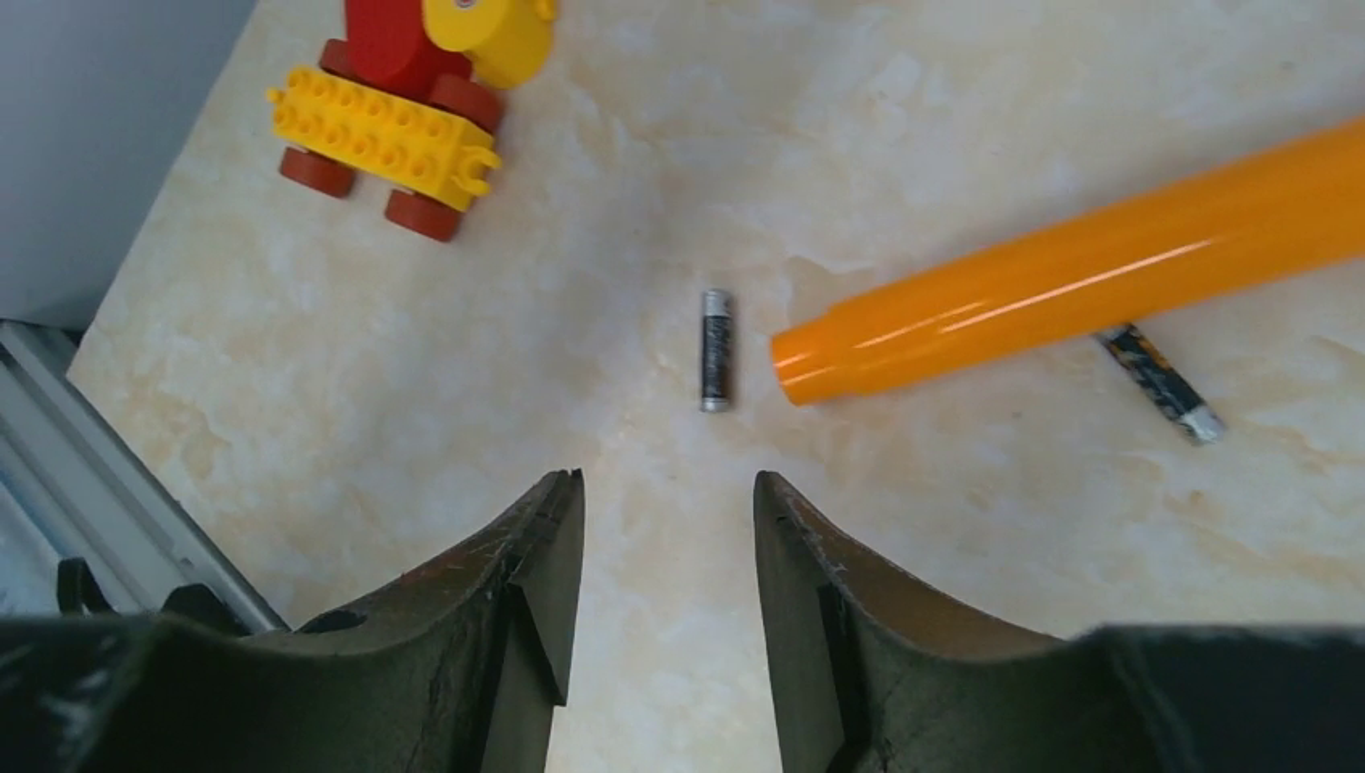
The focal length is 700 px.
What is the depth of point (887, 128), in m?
0.235
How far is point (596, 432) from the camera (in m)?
0.263
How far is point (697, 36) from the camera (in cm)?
26.1
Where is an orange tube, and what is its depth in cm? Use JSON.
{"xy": [1257, 221], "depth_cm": 17.0}
